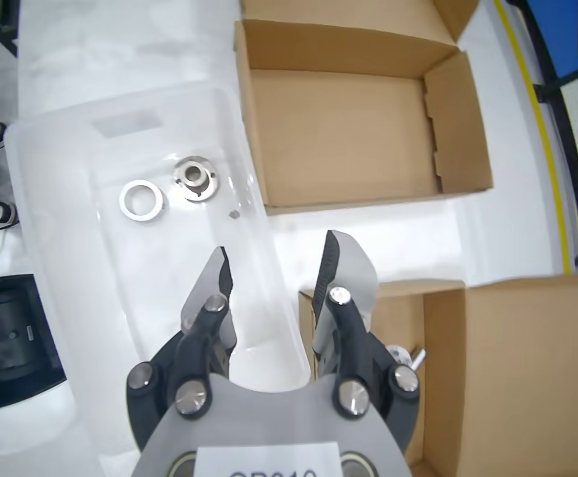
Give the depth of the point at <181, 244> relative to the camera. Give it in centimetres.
Close to 27.4 cm.
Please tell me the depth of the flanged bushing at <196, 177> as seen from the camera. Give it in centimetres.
27.7 cm.
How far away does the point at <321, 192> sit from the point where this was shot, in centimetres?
I'd estimate 30.7 cm.
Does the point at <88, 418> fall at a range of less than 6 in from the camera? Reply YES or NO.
NO
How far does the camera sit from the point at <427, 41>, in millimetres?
Depth: 277 mm.
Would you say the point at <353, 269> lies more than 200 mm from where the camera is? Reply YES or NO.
NO
